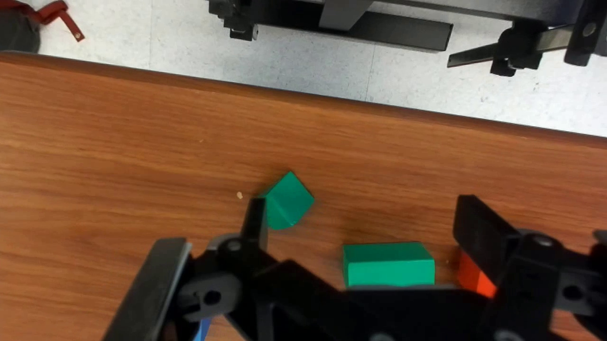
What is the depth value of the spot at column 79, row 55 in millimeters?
1034 mm
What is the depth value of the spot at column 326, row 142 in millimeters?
250 mm
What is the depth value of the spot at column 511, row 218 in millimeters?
263 mm
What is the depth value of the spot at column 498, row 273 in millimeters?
128 mm
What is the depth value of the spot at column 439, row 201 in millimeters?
260 mm
